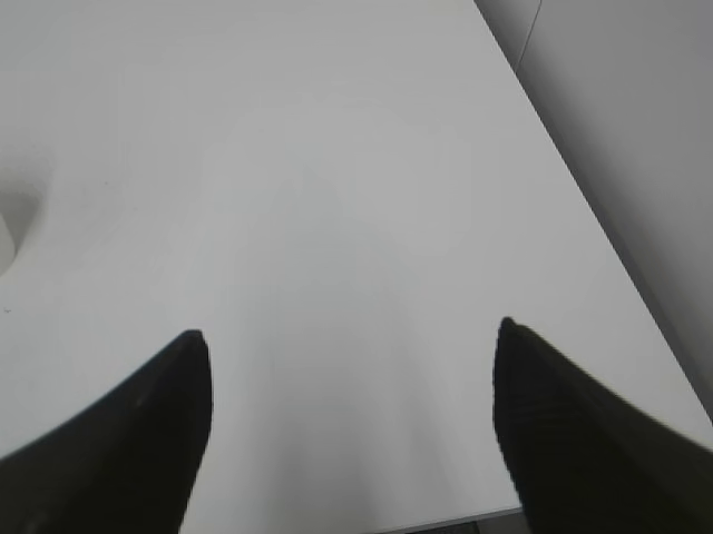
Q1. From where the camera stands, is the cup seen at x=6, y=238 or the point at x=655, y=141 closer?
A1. The cup seen at x=6, y=238.

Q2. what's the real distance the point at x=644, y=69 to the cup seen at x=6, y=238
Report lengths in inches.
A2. 18.7 inches.

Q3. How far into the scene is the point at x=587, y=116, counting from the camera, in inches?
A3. 19.6 inches.

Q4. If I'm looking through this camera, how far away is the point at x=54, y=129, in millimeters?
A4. 455 millimeters.

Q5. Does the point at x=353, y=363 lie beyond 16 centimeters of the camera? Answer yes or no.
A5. Yes.

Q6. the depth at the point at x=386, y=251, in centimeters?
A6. 39.9 centimeters.

